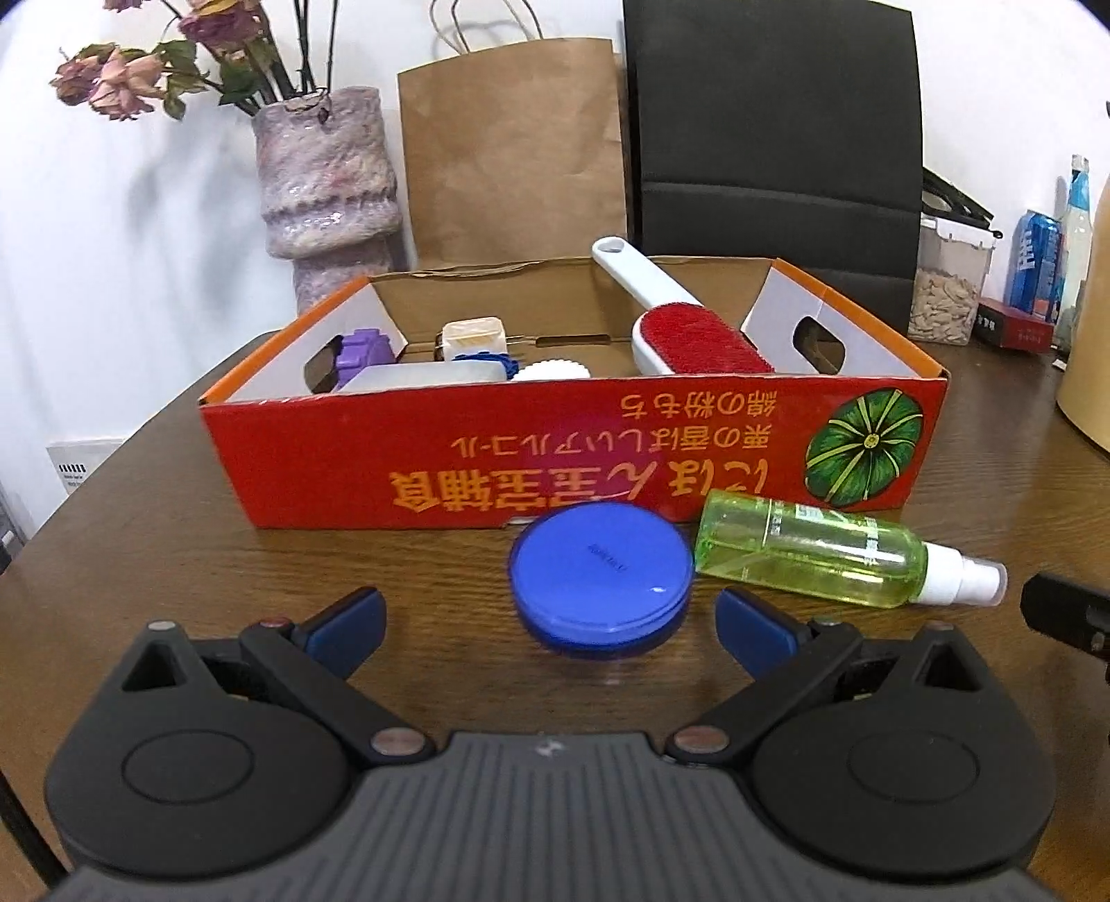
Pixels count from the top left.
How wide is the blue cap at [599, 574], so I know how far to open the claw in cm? 6.5 centimetres
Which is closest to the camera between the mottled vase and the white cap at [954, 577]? the white cap
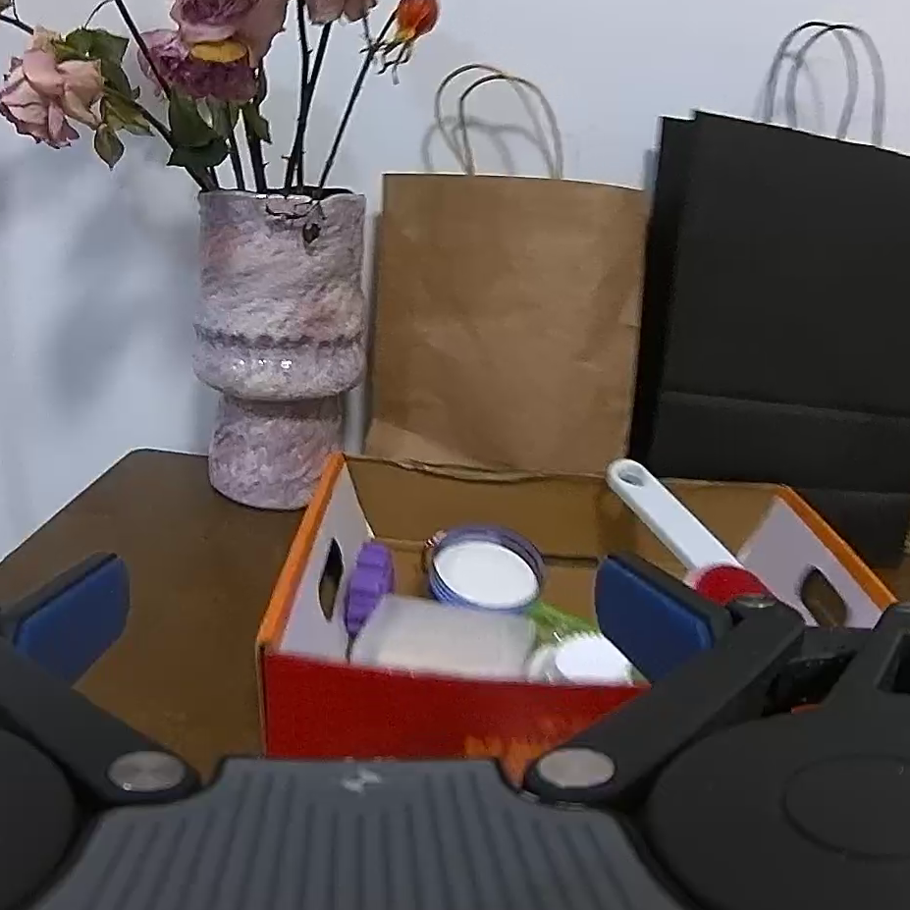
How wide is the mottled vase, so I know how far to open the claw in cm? 12.8 centimetres
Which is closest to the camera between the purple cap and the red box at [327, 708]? the red box
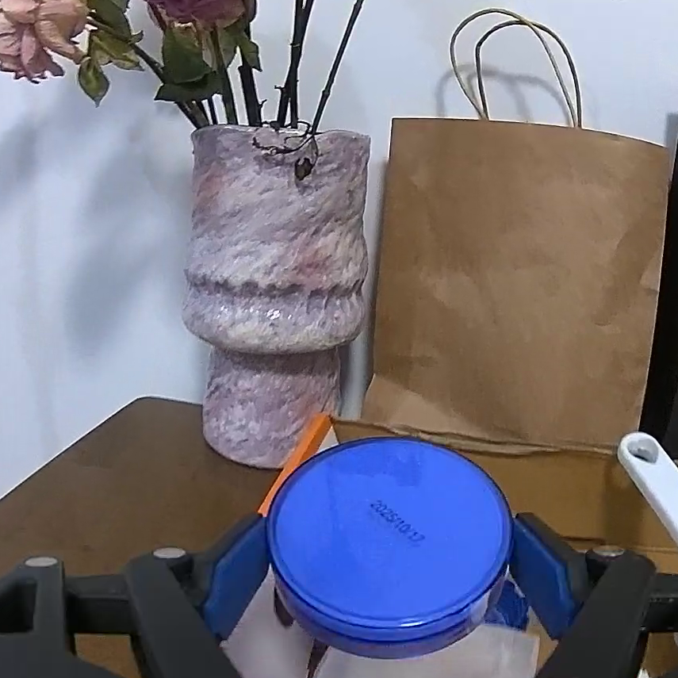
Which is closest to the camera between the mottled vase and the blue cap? the blue cap
